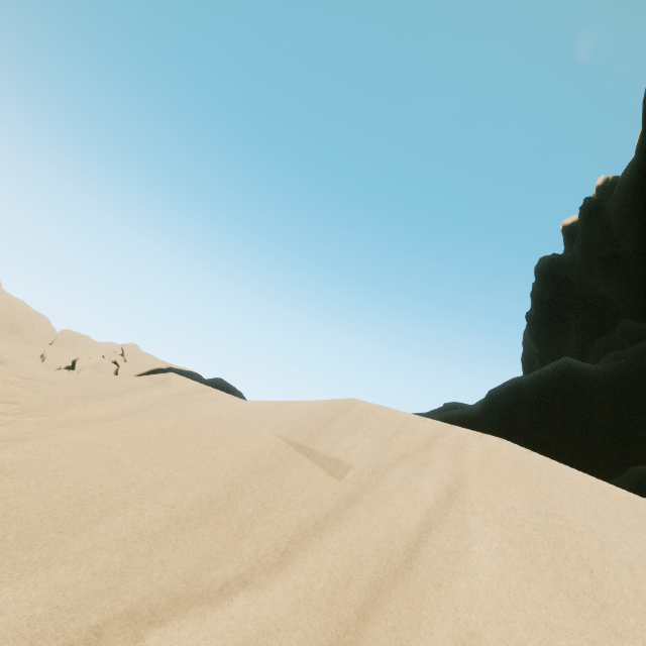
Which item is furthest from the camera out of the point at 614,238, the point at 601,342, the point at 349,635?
the point at 614,238

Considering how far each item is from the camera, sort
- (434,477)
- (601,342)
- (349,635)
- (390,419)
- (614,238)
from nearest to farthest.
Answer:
(349,635) < (434,477) < (390,419) < (601,342) < (614,238)

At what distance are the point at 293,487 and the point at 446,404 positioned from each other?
20.2 m

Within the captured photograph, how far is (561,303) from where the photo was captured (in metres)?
22.0

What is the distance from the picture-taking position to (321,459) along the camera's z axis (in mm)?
2387

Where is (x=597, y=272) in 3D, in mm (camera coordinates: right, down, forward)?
(16558, -3080, 19516)

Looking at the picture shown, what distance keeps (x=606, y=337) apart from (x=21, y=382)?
68.4ft

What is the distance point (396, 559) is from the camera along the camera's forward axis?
5.60 feet

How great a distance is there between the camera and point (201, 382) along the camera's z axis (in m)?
15.7

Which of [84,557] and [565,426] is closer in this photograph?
[84,557]

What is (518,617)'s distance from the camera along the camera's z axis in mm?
1484

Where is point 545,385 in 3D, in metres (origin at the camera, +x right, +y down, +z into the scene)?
(9.17, 2.56, 13.31)

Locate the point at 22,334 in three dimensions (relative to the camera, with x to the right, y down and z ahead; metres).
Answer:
(-42.77, 1.65, 46.00)

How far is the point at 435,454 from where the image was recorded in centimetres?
249

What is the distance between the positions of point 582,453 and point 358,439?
13.2m

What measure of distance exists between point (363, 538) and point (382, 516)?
0.19m

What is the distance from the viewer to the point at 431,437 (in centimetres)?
269

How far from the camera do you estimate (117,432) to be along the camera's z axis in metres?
2.34

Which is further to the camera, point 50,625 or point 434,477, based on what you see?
point 434,477

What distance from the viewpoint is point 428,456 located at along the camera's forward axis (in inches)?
97.3

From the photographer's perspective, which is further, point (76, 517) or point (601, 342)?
point (601, 342)

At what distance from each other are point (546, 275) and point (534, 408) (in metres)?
16.2

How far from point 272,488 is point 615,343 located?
63.0 feet
